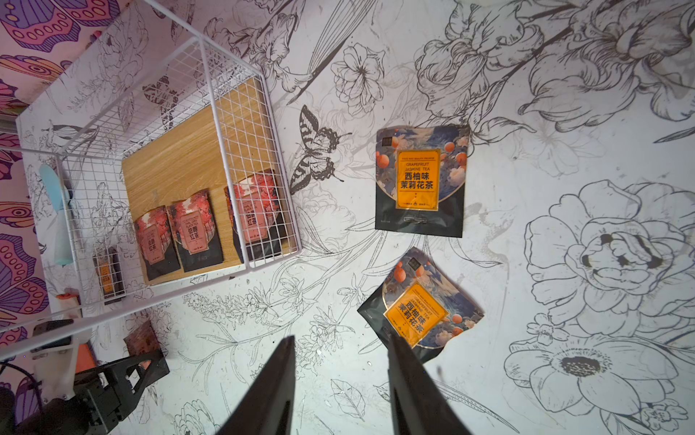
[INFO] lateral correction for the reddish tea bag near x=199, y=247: left
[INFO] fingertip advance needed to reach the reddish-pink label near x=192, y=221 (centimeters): 22
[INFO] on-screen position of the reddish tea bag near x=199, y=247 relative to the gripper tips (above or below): above
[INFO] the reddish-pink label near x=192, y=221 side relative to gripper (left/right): left
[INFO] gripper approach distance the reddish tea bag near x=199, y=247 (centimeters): 21
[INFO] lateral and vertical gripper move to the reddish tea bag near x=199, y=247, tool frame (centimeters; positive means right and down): -19, 9
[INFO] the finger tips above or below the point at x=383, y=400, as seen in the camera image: above
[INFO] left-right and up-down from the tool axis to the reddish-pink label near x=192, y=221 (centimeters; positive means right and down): -20, 7
